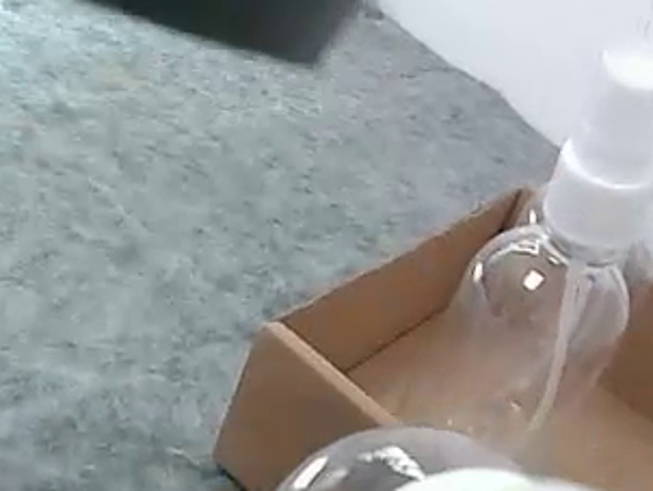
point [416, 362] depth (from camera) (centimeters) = 38.3
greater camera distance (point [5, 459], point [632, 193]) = point [5, 459]
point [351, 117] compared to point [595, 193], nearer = point [595, 193]
